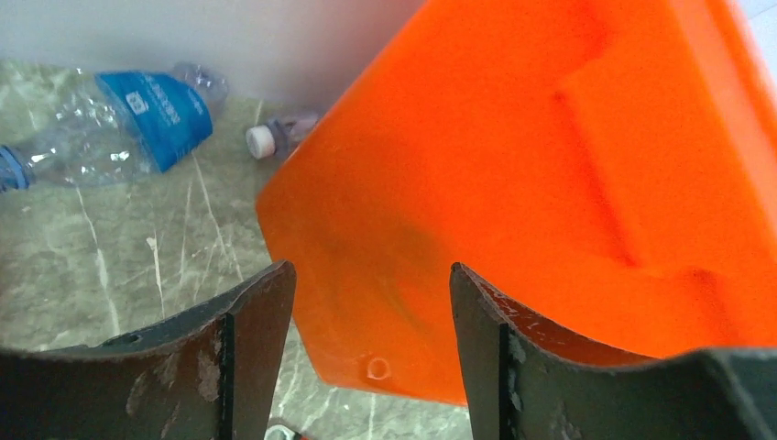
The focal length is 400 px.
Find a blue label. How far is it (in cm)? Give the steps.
Position in the image: (166, 105)
Edges: (135, 120), (186, 84)
Span in pixels = sqrt((186 - 135)**2 + (120 - 84)**2) = 62 px
Actual span ~ 5.5 cm
Depth = focal length * actual span / span in pixels = 400 * 5.5 / 62 = 35.5 cm
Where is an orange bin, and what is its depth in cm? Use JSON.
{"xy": [541, 148], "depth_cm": 17.1}
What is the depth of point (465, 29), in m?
0.19
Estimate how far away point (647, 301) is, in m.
0.15
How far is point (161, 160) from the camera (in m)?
0.36
